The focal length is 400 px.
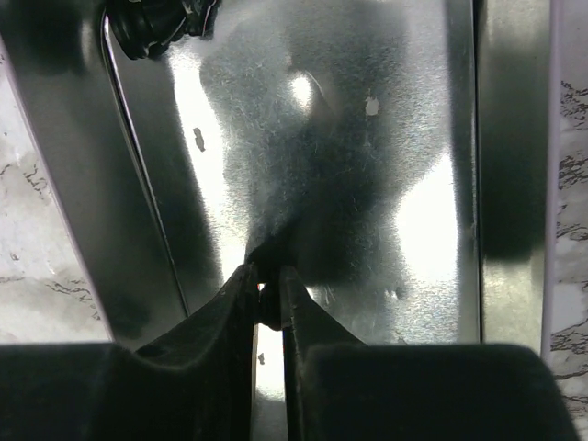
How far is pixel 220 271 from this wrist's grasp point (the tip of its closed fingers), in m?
0.02

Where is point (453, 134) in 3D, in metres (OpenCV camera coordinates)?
(0.051, -0.028, 0.130)

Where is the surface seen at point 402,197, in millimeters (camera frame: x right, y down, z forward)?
(37, -8, 139)

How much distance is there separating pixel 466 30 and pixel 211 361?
117 mm

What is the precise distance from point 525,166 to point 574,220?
3.0 centimetres

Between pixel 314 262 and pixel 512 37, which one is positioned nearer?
pixel 512 37

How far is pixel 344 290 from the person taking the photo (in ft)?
0.50

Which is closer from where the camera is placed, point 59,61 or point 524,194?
point 59,61

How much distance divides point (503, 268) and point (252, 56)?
0.366ft

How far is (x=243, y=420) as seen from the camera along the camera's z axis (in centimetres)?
9.5

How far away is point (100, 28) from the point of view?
4.84 inches

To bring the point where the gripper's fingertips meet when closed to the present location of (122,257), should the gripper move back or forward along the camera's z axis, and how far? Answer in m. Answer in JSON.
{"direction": "back", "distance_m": 0.031}

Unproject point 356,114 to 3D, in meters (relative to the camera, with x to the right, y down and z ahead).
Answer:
(0.020, -0.035, 0.131)

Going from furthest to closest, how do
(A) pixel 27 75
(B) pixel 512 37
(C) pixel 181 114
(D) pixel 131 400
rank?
(C) pixel 181 114, (B) pixel 512 37, (A) pixel 27 75, (D) pixel 131 400

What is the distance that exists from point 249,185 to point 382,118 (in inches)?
1.99

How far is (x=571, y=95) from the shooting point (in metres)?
0.12

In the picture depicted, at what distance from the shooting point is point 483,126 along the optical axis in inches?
5.03

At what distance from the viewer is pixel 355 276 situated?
15.0 centimetres

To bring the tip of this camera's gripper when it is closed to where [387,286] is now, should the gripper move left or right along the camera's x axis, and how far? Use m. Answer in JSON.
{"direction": "right", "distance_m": 0.044}

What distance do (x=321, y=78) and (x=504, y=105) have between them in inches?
2.23

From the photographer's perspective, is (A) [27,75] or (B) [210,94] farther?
(B) [210,94]

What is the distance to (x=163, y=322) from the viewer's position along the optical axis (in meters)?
0.14

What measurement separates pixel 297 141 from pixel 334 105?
17mm

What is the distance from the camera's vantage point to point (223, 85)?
132 millimetres

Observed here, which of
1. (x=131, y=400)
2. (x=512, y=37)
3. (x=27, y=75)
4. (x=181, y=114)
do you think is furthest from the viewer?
(x=181, y=114)

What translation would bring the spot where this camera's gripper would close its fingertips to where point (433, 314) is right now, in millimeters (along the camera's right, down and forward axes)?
(62, 16, 3)

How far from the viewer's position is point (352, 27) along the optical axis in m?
0.12
